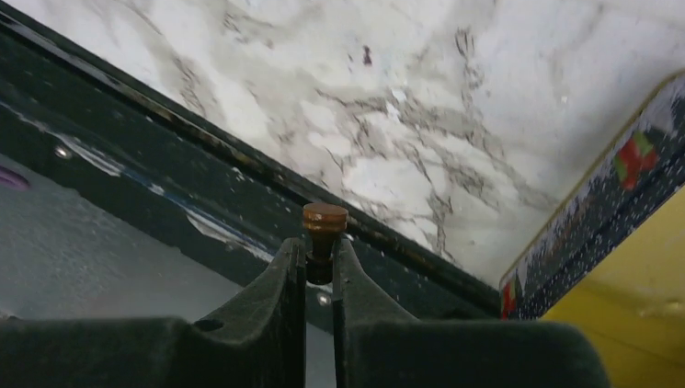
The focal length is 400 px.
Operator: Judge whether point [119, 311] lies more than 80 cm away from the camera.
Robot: no
